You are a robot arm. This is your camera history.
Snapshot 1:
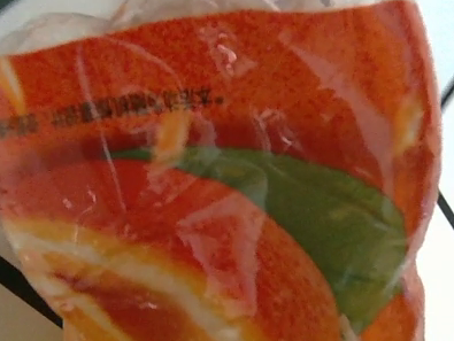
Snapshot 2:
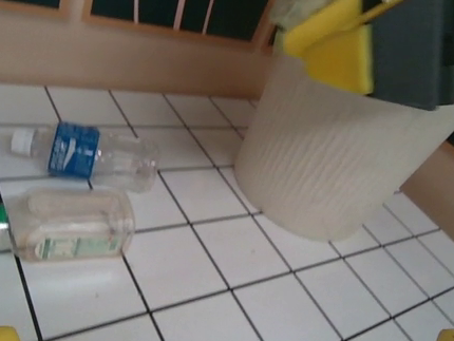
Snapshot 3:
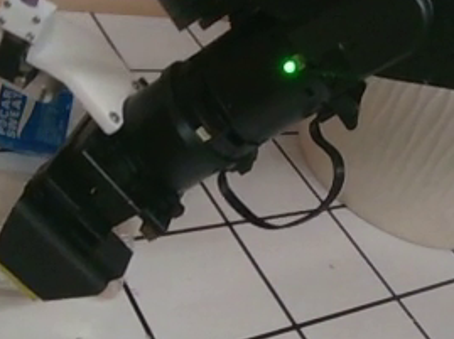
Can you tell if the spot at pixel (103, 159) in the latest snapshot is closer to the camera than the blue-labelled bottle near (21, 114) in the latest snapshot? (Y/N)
Y
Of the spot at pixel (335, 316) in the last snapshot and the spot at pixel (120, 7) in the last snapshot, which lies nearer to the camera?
Closer: the spot at pixel (335, 316) in the last snapshot
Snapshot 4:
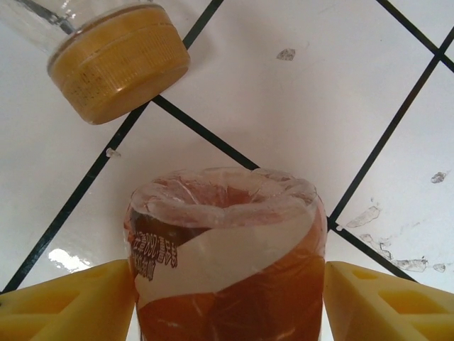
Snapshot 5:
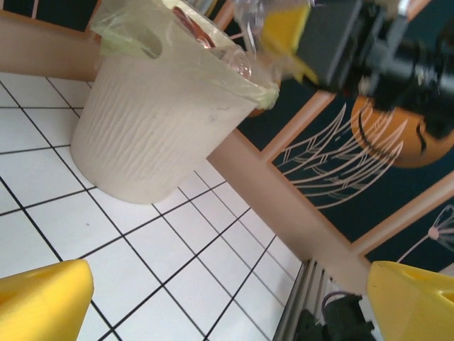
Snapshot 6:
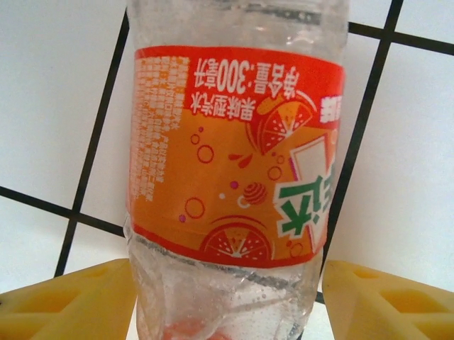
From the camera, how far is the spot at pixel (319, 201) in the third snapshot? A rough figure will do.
0.57 m.
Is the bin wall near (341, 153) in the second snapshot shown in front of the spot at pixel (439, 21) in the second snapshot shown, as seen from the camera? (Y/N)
N
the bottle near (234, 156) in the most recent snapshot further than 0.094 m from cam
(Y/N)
N
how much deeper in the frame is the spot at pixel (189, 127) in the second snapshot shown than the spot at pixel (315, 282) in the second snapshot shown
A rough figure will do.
I'd say 0.18 m.
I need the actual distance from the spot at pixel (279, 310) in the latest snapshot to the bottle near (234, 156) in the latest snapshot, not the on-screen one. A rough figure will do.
My estimate is 0.04 m.
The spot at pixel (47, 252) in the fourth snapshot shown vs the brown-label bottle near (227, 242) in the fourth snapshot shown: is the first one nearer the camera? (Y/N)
N
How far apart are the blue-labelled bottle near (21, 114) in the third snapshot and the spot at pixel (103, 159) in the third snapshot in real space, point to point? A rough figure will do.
They're about 0.17 m apart.
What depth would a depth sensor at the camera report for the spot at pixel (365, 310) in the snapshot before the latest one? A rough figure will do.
Maybe 0.44 m.
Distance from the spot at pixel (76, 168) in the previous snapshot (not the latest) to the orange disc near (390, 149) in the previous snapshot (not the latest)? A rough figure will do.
Close to 0.68 m.
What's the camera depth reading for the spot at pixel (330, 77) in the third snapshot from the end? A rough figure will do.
The camera is 0.13 m from the spot at pixel (330, 77) in the third snapshot from the end.
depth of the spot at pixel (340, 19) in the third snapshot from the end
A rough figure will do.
I'd estimate 0.13 m.
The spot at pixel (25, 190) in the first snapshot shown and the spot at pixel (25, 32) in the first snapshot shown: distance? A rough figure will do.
It comes to 0.05 m.
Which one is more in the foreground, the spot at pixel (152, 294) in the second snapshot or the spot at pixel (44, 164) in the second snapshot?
Pretty sure it's the spot at pixel (152, 294) in the second snapshot.
